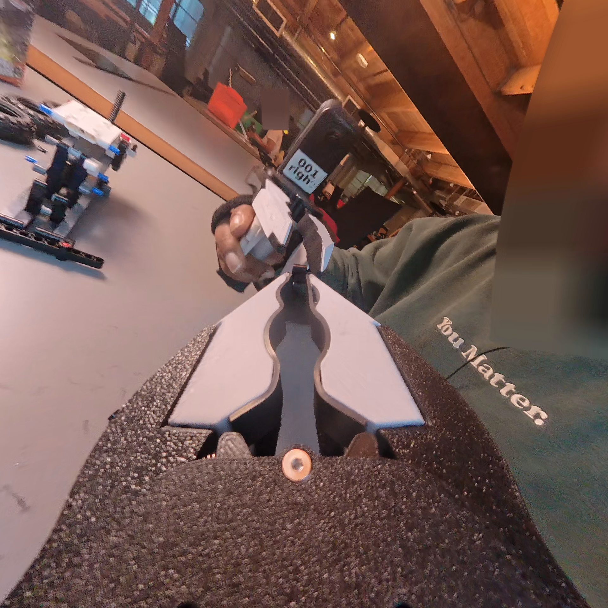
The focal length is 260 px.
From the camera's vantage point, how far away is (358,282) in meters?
0.472

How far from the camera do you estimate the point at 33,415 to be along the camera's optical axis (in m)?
0.137

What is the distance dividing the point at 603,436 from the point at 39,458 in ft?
1.134

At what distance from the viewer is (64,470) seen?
13.0cm

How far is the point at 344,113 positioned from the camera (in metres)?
0.228

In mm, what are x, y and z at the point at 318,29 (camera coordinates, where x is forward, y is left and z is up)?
(4762, -275, 5123)

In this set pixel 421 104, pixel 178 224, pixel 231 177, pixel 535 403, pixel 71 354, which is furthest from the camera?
pixel 421 104

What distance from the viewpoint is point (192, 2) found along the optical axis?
12.357 ft

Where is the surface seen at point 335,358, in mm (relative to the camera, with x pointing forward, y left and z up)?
(83, -10, -18)

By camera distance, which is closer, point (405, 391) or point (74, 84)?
point (405, 391)

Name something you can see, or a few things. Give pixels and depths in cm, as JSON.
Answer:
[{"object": "grey table", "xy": [131, 296], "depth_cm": 23.8}]

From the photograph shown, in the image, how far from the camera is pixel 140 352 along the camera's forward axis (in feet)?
0.665

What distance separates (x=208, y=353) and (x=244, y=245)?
0.437ft

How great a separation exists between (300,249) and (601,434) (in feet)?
0.847

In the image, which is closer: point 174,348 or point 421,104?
point 174,348

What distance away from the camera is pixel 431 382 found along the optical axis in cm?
7.5

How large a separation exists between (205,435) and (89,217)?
1.077ft

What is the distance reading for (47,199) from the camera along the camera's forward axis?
0.801 ft
